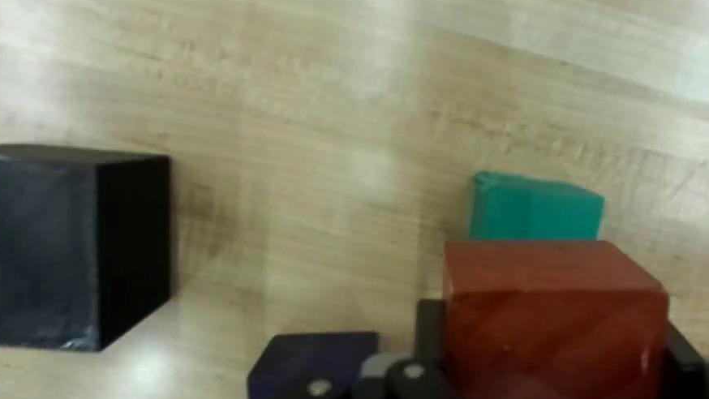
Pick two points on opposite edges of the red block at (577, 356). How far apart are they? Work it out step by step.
True size ≈ 5.1 cm
Edge pixels: (444, 355), (662, 358)
Size in the image = sqrt((662 - 444)^2 + (358 - 355)^2) = 218 px
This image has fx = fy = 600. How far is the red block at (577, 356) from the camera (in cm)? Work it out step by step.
Distance from the camera = focal length * true size / size in the image = 600 * 5.1 / 218 = 14.0 cm
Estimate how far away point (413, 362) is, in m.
0.125
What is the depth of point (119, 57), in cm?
25.5
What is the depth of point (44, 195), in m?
0.197
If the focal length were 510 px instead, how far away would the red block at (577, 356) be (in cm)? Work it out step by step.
Distance from the camera = focal length * true size / size in the image = 510 * 5.1 / 218 = 11.9 cm
